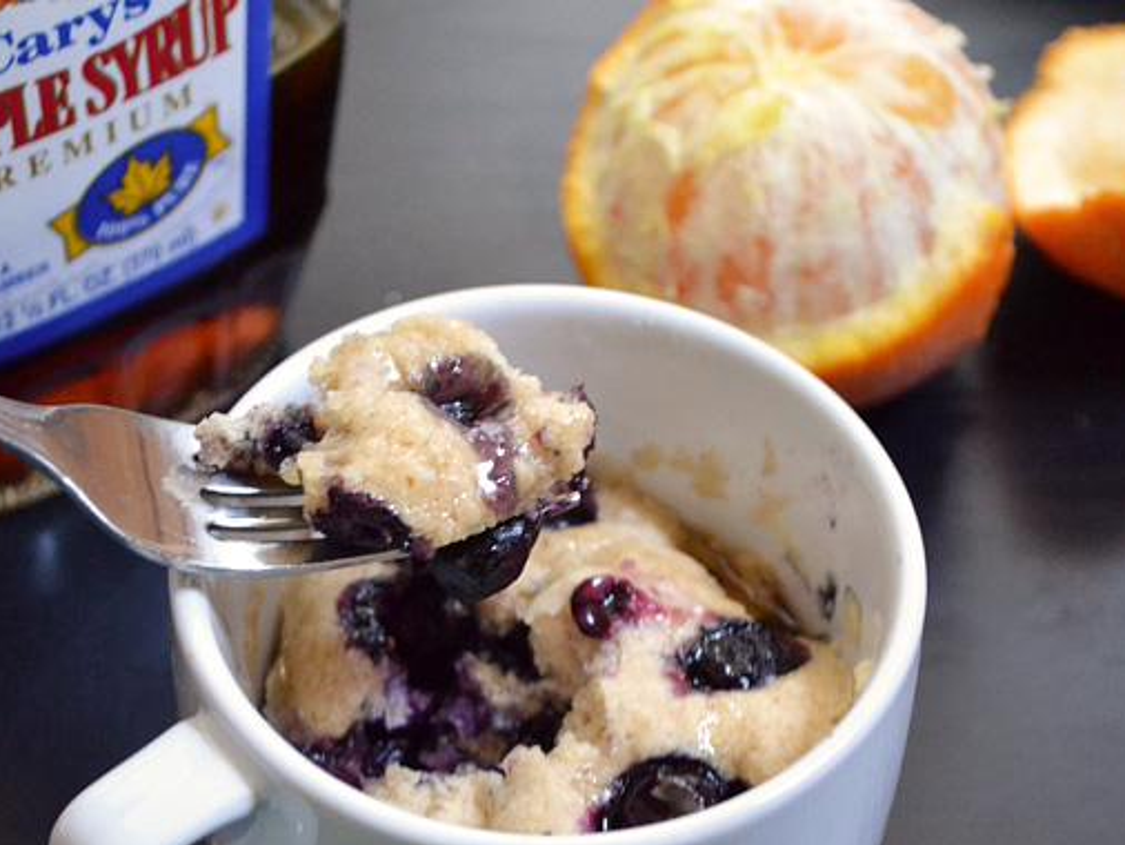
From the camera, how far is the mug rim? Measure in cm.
25.4 cm.

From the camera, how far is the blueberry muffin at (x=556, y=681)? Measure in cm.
30.4 cm.

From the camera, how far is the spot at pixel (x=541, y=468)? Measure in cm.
28.5 cm.

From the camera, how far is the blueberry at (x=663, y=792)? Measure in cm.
27.8 cm.

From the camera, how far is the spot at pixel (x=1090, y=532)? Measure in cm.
39.1 cm.

